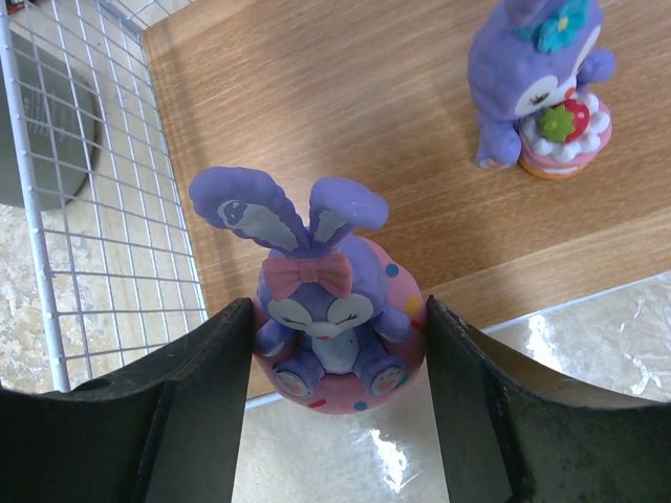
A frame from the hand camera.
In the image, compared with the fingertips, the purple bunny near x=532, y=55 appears higher.
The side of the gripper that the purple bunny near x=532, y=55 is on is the right.
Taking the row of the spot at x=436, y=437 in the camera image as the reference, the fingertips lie above it.
